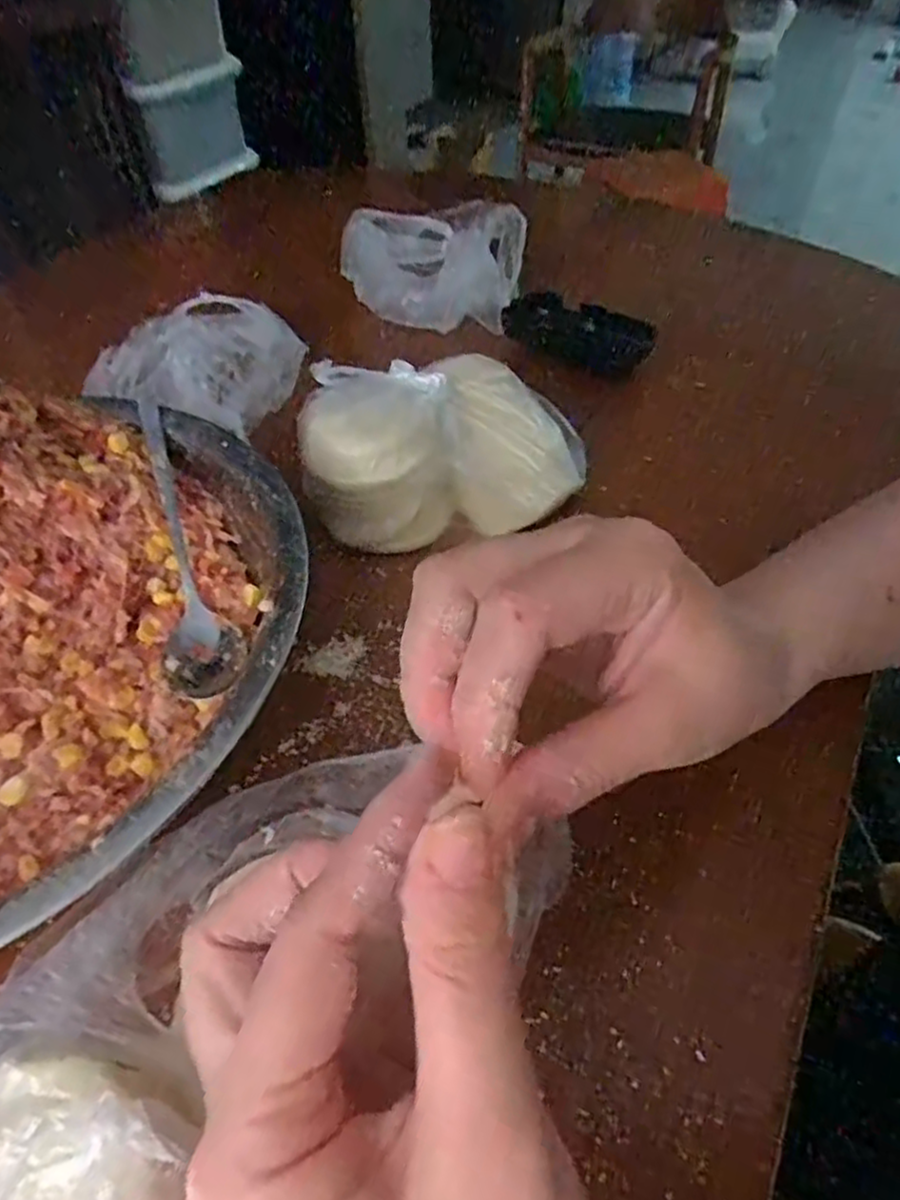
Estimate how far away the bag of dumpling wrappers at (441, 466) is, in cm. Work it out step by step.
Edges: (298, 457), (586, 457)
Actual span across the line of sight: about 15.7 cm
Span in pixels = 586 - 298 = 288 px
Focal length: about 710 px
Distance = focal length * actual span / span in pixels = 710 * 15.7 / 288 = 38.7 cm
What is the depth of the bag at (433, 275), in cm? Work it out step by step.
Edges: (340, 267), (522, 267)
Actual span across the line of sight: about 14.1 cm
Span in pixels = 522 - 340 = 182 px
Distance = focal length * actual span / span in pixels = 710 * 14.1 / 182 = 55.0 cm
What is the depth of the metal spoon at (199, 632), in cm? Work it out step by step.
Edges: (152, 401), (182, 695)
Actual span across the line of sight: about 13.3 cm
Span in pixels = sqrt((182 - 152)^2 + (695 - 401)^2) = 296 px
Distance = focal length * actual span / span in pixels = 710 * 13.3 / 296 = 31.9 cm
